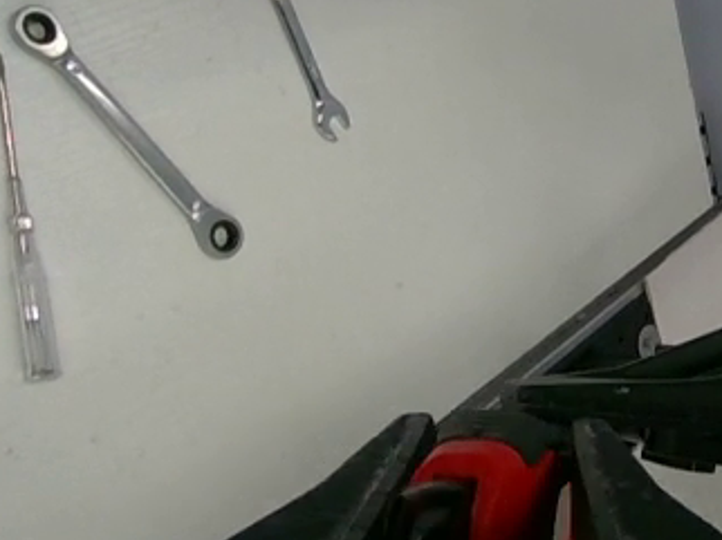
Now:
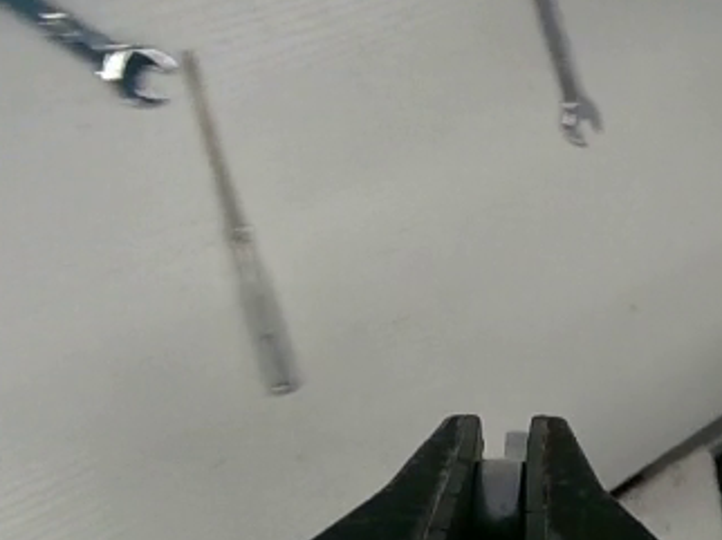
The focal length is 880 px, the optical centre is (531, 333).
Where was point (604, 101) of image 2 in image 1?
[349, 101]
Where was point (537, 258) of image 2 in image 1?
[302, 243]
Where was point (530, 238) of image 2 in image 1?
[294, 225]
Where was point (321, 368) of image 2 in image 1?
[104, 353]
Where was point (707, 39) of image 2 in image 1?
[438, 44]
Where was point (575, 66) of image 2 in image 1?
[319, 70]
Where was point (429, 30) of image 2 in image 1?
[178, 39]
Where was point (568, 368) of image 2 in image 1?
[343, 342]
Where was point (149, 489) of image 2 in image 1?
out of view
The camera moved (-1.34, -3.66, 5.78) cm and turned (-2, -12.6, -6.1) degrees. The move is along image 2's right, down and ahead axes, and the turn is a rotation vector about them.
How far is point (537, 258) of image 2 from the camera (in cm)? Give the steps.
In image 1: (302, 243)
Lens distortion: small
Corrected for the turn = (302, 243) rotated by (2, 12.6, 6.1) degrees = (512, 202)
Parallax in y = 202 - 258 = -56 px
Pixels from centre = 202 - 333 = -131 px
Depth = (focal length × move down - pixels from centre × move ahead) / parallax = (880 × (-3.66) - (-131) × 5.78) / (-56) = (-3220.8 - (-757.18)) / (-56) = -2463.62 / (-56) = 44.0 cm
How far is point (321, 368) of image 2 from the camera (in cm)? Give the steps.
In image 1: (104, 353)
Lens distortion: small
Corrected for the turn = (104, 353) rotated by (2, 12.6, 6.1) degrees = (325, 290)
Parallax in y = 290 - 368 = -78 px
Pixels from centre = 290 - 333 = -43 px
Depth = (focal length × move down - pixels from centre × move ahead) / parallax = (880 × (-3.66) - (-43) × 5.78) / (-78) = (-3220.8 - (-248.54)) / (-78) = -2972.26 / (-78) = 38.1 cm
